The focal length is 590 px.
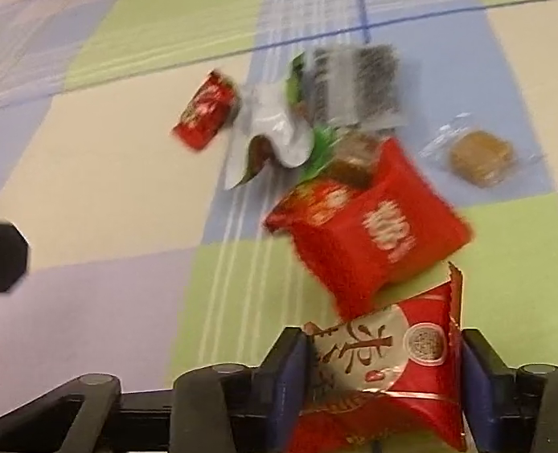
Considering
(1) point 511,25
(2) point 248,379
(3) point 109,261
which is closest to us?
(2) point 248,379

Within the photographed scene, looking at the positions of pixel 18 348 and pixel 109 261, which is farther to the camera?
pixel 109 261

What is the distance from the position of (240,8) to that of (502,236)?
0.293m

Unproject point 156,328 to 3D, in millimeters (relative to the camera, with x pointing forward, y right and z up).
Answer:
(230, -48, -40)

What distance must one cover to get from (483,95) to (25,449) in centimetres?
26.6

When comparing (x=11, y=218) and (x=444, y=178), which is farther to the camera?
(x=11, y=218)

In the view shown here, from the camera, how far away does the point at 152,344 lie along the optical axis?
224 millimetres

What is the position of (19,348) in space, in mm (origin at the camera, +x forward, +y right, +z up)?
(240, -113, -53)

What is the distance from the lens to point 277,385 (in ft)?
0.341

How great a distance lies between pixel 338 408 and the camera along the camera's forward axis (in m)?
0.131

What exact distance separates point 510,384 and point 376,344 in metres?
0.042

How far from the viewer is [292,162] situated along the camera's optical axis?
0.248 meters

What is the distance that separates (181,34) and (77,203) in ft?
0.577

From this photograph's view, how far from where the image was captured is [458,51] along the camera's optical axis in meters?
0.319

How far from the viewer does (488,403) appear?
96 millimetres

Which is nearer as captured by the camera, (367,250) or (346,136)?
(367,250)

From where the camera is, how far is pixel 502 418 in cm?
9.2

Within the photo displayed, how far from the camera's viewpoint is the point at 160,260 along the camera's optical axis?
257 millimetres

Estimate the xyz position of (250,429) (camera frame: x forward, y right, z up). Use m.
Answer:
(0.096, -0.005, -0.033)

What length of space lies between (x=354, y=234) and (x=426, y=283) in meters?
0.034

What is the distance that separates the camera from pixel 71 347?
23.4cm

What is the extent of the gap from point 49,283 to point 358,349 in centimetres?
18.0

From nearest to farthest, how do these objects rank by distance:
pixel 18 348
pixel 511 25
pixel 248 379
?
pixel 248 379
pixel 18 348
pixel 511 25
